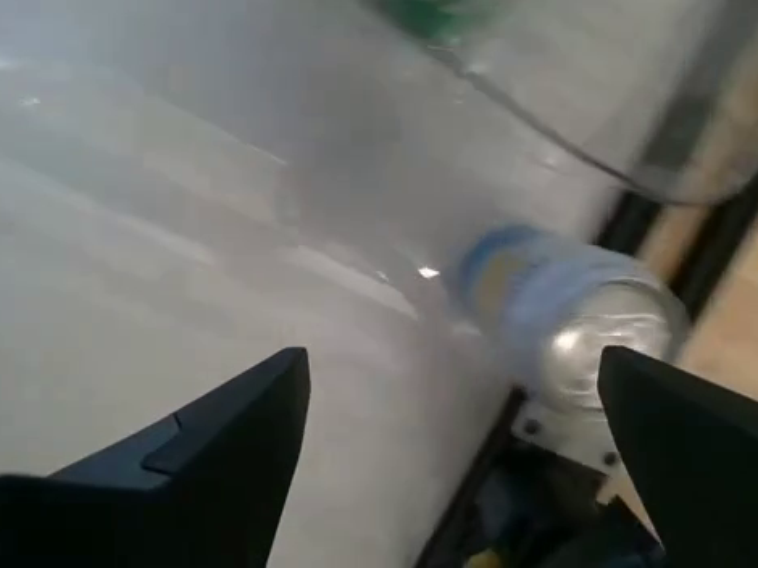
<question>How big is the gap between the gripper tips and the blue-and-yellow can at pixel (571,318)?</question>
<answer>around 3.8 inches</answer>
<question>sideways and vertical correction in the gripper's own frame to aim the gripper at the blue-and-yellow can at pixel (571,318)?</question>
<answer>1.9 inches right, 1.0 inches down</answer>
